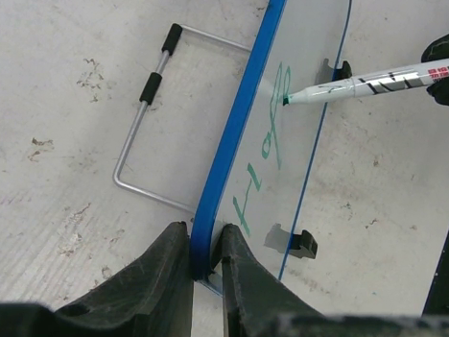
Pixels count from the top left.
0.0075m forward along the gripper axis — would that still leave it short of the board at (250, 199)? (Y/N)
Y
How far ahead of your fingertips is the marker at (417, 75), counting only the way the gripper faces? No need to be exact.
7cm
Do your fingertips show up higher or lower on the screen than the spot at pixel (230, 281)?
Higher
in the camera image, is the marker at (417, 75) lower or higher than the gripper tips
Higher
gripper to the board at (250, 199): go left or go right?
Right
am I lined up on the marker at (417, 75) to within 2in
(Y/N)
N
